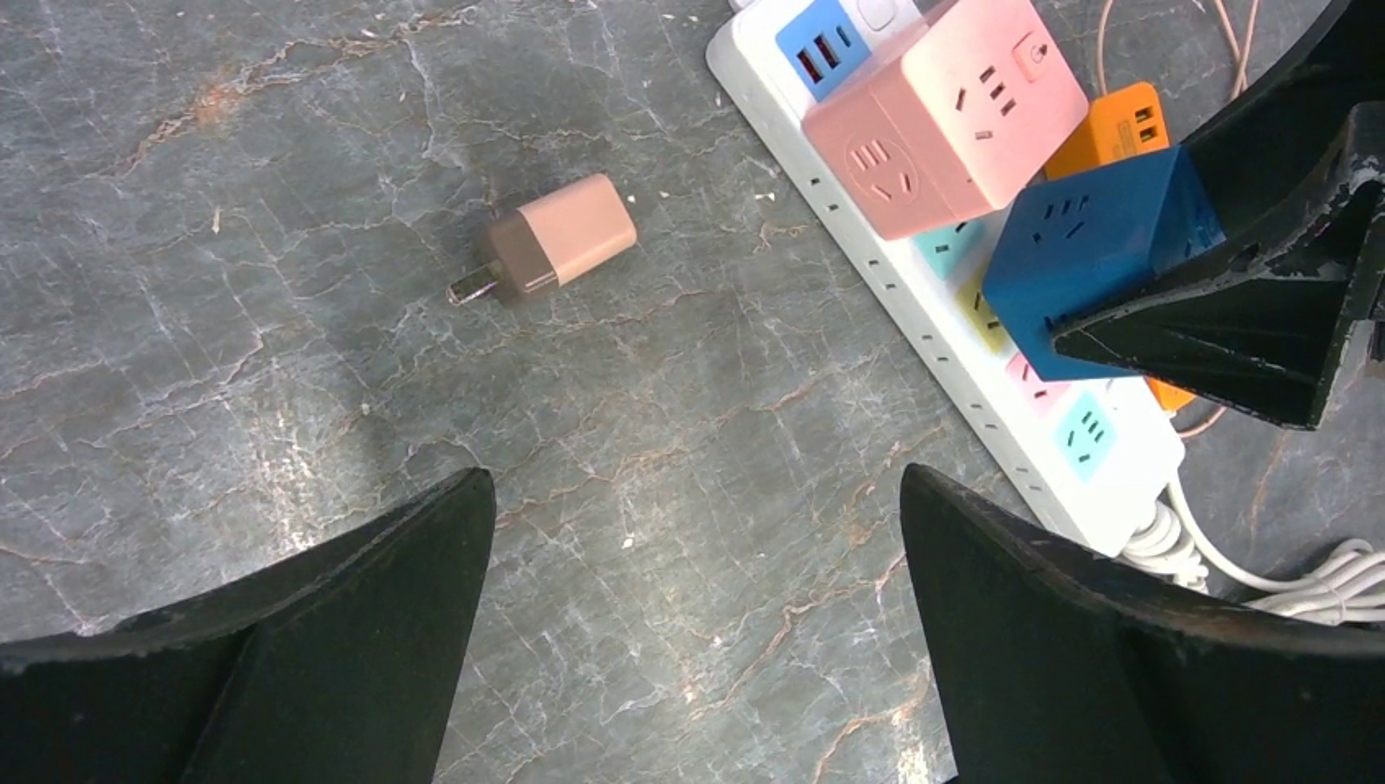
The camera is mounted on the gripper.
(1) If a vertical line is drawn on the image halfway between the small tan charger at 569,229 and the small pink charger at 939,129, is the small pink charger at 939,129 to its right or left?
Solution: right
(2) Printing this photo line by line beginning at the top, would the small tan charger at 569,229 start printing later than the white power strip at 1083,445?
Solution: no
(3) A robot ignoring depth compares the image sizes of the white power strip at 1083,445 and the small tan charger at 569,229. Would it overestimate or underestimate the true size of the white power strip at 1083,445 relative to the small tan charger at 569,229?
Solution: underestimate
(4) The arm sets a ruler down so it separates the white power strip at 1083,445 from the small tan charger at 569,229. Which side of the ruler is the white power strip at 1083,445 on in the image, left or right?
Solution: right
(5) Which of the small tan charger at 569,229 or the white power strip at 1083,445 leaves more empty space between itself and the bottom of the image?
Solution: the small tan charger
